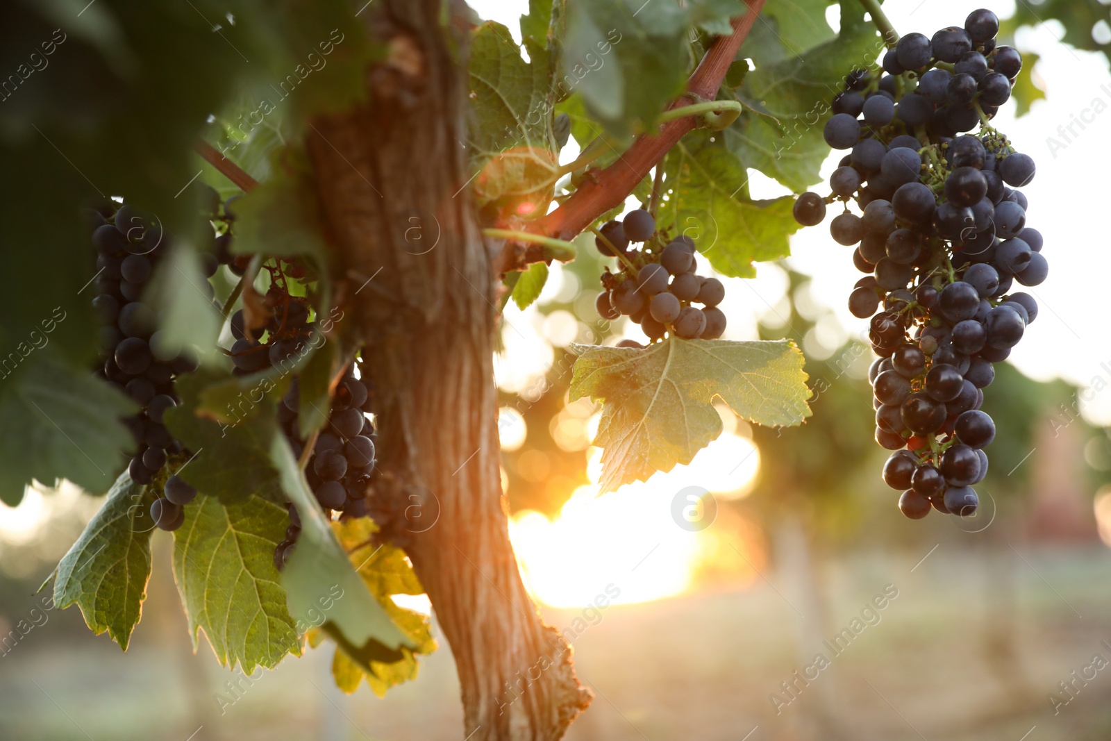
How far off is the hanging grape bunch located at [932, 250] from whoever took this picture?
474 mm.
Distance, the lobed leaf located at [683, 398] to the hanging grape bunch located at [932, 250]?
128 mm.
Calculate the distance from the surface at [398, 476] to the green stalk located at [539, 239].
96 mm.
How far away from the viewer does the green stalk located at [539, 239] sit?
371 mm.
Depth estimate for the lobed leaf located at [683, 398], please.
476 mm.
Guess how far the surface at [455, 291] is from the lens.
329 mm.
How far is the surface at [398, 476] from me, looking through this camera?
338 mm.
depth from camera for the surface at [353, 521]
457 mm.
